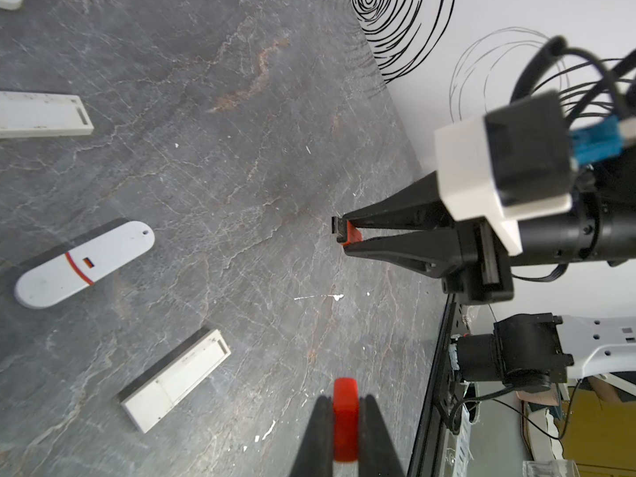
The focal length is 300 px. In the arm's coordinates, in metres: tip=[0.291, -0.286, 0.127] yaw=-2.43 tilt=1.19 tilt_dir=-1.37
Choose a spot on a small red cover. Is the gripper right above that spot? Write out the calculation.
Small red cover: at (344, 412)
Where the gripper would land: (179, 407)
Error right in the picture ≈ -0.006 m (measured in the arm's xy plane; from this camera angle, the point appears right of the landing spot)
Error up in the picture ≈ -0.002 m
Picture right, in the arm's axes = (cos(yaw), sin(yaw)) = (cos(-2.43), sin(-2.43)) = (-0.757, -0.653)
Picture up, in the arm's axes = (-sin(yaw), cos(yaw)) = (0.653, -0.757)
Move = error right · picture right + error up · picture up = -0.006 · (-0.757, -0.653) + (-0.002) · (0.653, -0.757) = (0.003, 0.005) m
New position = tip + move = (0.291, -0.286) + (0.003, 0.005) = (0.294, -0.281) m
Length of the move = √(0.003² + 0.005²) = 0.006 m
Lined up (within 0.02 m)? 0.006 < 0.02, so yes
